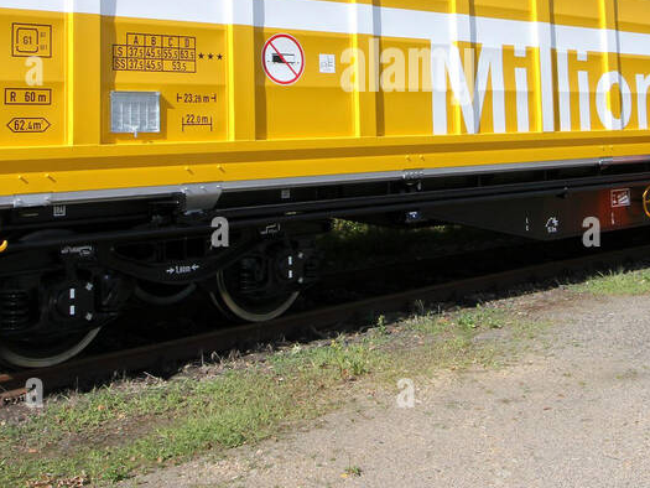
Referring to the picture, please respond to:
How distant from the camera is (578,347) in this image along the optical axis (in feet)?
22.4

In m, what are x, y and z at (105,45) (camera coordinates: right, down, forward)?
(-1.41, -1.30, 5.75)

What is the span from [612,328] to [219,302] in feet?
10.6

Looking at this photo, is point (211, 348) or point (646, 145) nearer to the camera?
point (211, 348)

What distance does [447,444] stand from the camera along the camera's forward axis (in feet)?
16.6

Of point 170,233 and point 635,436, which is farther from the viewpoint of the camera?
point 170,233

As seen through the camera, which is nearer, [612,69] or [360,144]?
[360,144]

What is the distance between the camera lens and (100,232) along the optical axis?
611 centimetres

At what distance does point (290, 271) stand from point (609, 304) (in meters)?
3.12

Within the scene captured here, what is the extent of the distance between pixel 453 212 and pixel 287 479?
12.7ft

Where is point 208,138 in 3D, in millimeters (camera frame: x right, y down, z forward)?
(-806, -755, 6258)

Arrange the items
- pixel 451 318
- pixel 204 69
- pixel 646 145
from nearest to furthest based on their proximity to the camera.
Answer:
pixel 204 69 < pixel 451 318 < pixel 646 145

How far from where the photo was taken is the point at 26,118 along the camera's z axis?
5539mm

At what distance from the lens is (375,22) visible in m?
7.14

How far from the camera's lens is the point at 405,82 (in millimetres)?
7383

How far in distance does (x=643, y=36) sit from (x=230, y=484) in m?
7.12

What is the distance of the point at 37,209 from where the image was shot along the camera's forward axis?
5776mm

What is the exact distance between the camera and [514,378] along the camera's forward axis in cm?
617

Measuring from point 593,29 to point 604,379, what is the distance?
14.2 ft

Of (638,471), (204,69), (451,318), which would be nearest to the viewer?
(638,471)

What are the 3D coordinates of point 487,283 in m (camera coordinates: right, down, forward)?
(1.66, 0.38, 8.94)

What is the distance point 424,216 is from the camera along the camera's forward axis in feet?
25.6

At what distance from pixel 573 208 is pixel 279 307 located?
11.6 ft
